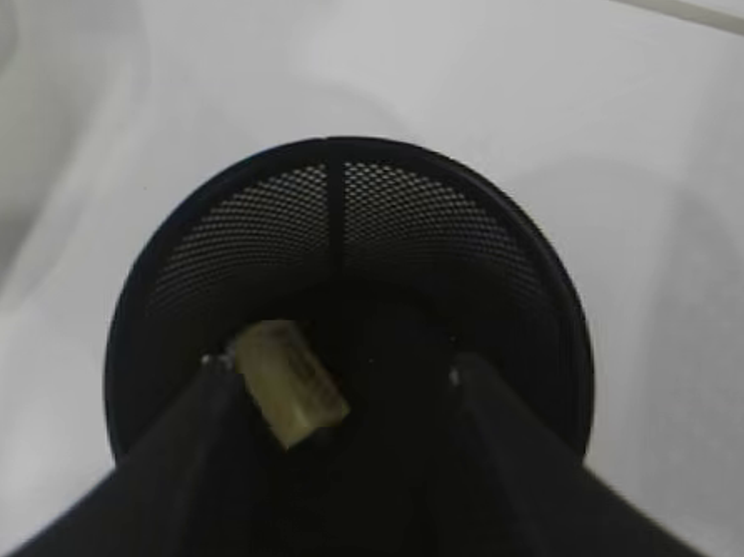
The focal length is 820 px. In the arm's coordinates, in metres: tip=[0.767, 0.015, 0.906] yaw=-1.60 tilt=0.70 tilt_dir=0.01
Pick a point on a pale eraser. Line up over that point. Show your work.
Pale eraser: at (291, 379)
Where the gripper would land: (344, 404)
Gap right in the image: about -0.014 m
Gap up in the image: about 0.007 m
Image right, in the arm's axes = (cos(yaw), sin(yaw)) = (cos(-1.60), sin(-1.60)) = (-0.029, -1.000)
Image up, in the arm's axes = (-sin(yaw), cos(yaw)) = (1.000, -0.029)
Move = gap right * image right + gap up * image up = -0.014 * (-0.029, -1.000) + 0.007 * (1.000, -0.029) = (0.007, 0.014) m
Goal = tip + move = (0.767, 0.015) + (0.007, 0.014) = (0.774, 0.029) m
Distance to move = sqrt(0.007^2 + 0.014^2) = 0.016 m
Lined up to begin with (within 0.02 m)? 0.016 < 0.02, so yes
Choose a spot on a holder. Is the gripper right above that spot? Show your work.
Holder: at (342, 164)
Where the gripper would land: (344, 404)
Gap right in the image: about 0.001 m
Gap up in the image: about 0.043 m
Image right, in the arm's axes = (cos(yaw), sin(yaw)) = (cos(-1.60), sin(-1.60)) = (-0.029, -1.000)
Image up, in the arm's axes = (-sin(yaw), cos(yaw)) = (1.000, -0.029)
Move = gap right * image right + gap up * image up = 0.001 * (-0.029, -1.000) + 0.043 * (1.000, -0.029) = (0.043, -0.002) m
Goal = tip + move = (0.767, 0.015) + (0.043, -0.002) = (0.810, 0.013) m
Distance to move = sqrt(0.043^2 + (-0.002)^2) = 0.043 m
Lined up (within 0.02 m)? 0.043 >= 0.02, so no
